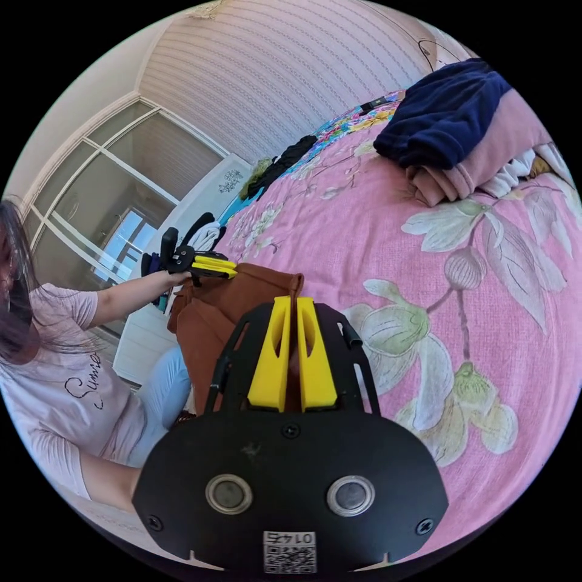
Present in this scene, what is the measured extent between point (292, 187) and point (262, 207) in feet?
0.62

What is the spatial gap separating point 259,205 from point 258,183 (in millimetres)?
636

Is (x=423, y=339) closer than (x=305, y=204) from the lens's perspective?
Yes

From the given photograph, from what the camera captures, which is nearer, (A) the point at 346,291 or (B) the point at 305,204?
(A) the point at 346,291

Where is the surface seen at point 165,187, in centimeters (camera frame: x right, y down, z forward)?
(-155.0, -133.6, 146.3)

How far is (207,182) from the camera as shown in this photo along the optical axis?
1681 millimetres

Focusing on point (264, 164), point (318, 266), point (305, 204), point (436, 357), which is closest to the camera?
point (436, 357)

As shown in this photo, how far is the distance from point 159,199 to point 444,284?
2.46m

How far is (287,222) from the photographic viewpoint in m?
0.40

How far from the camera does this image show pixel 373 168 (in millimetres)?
253

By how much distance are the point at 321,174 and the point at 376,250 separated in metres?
0.37

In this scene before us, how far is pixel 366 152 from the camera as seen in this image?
29.6cm

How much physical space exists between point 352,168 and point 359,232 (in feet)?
0.78

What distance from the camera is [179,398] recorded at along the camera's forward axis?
56.0 centimetres

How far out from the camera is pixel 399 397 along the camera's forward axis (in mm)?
93

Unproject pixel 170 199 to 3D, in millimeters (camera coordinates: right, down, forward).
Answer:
(-1434, -1143, 1491)

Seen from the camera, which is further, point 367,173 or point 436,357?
point 367,173

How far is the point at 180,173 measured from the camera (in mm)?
1549

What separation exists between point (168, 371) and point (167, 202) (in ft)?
6.41

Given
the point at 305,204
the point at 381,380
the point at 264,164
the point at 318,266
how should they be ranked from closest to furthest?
the point at 381,380 → the point at 318,266 → the point at 305,204 → the point at 264,164

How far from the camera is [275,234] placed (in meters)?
0.39

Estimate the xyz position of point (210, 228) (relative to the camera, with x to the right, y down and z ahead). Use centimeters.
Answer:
(-56.6, -47.1, 103.8)

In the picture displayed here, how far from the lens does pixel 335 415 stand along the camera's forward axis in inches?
1.89
